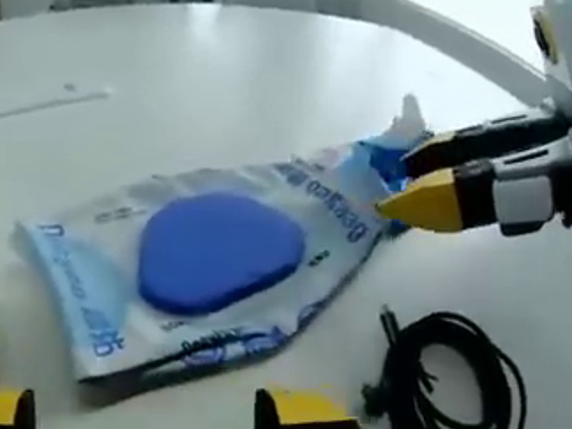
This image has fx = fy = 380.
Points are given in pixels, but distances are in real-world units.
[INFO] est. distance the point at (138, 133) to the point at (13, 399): 26.9 cm.
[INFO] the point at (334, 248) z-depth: 24.5 cm.
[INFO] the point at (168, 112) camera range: 33.8 cm.
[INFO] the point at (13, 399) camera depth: 7.1 cm.
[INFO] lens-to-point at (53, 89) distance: 34.3 cm.
